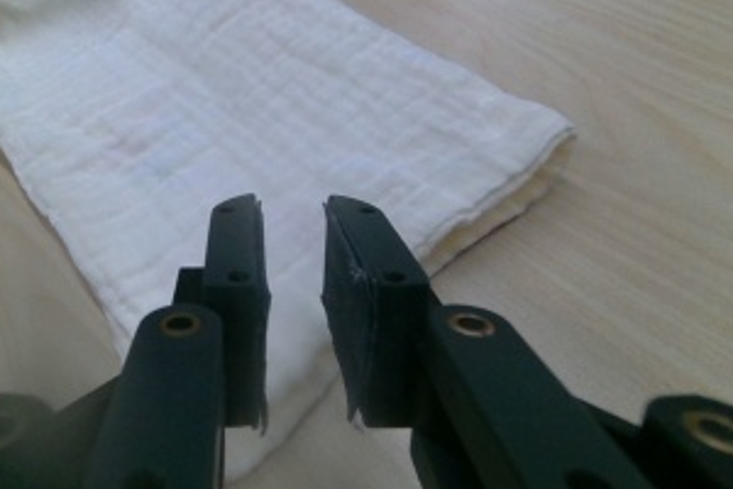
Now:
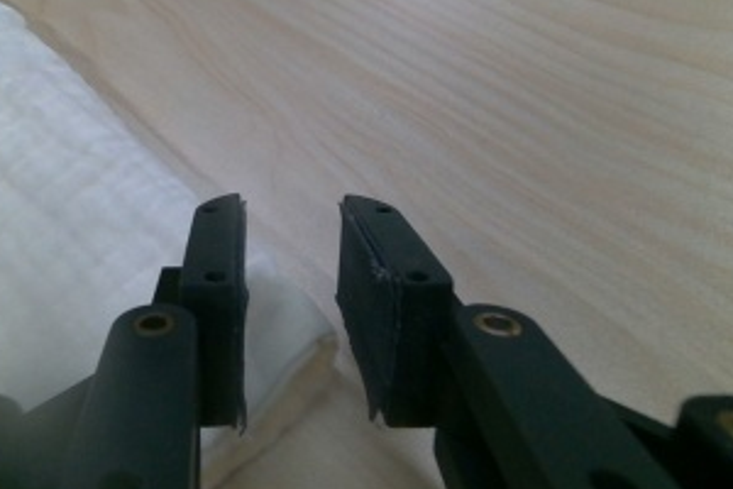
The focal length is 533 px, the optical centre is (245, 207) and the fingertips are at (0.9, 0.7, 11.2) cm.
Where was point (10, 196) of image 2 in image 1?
[293, 61]
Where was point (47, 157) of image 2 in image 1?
[320, 35]
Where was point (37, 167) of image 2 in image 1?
[313, 41]
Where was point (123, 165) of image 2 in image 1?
[385, 38]
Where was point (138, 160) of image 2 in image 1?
[394, 36]
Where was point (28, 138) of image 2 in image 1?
[300, 24]
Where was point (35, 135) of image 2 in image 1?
[306, 22]
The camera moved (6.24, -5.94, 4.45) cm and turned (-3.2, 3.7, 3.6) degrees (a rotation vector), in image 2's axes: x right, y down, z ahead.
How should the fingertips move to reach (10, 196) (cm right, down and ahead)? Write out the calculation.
Same point in image 1: (293, 61)
Lens distortion: small
Without the rotation = (293, 61) rotated by (3.2, -3.7, -3.6) degrees = (249, 27)
Shift in x = 249 - 10 = 239 px
Pixels from centre = 249 - 245 = 4 px
Depth = (focal length × move right - pixels from centre × move ahead) / shift = (533 × 6.24 - 4 × 4.45) / 239 = (3325.92 - 17.8) / 239 = 3308.12 / 239 = 13.8 cm
Right of the camera = (x - centre x) × depth / focal length = (10 - 245) × 13.8 / 533 = -6.1 cm
Down from the camera = (y - centre y) × depth / focal length = (196 - 207) × 13.8 / 533 = -0.3 cm
From the fingertips = (right, down, depth) - fingertips = (-6.1, -0.3, 13.8) - (0.9, 0.7, 11.2) = (-7.0, -1.0, 2.6) cm
Between the fingers? no
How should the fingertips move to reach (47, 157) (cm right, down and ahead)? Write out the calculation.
Same point in image 1: (320, 35)
Lens distortion: small
Without the rotation = (320, 35) rotated by (3.2, -3.7, -3.6) degrees = (274, -1)
Shift in x = 274 - 47 = 227 px
Pixels from centre = 274 - 245 = 29 px
Depth = (focal length × move right - pixels from centre × move ahead) / shift = (533 × 6.24 - 29 × 4.45) / 227 = (3325.92 - 129.05) / 227 = 3196.87 / 227 = 14.1 cm
Right of the camera = (x - centre x) × depth / focal length = (47 - 245) × 14.1 / 533 = -5.2 cm
Down from the camera = (y - centre y) × depth / focal length = (157 - 207) × 14.1 / 533 = -1.3 cm
From the fingertips = (right, down, depth) - fingertips = (-5.2, -1.3, 14.1) - (0.9, 0.7, 11.2) = (-6.1, -2.0, 2.9) cm
Between the fingers? no
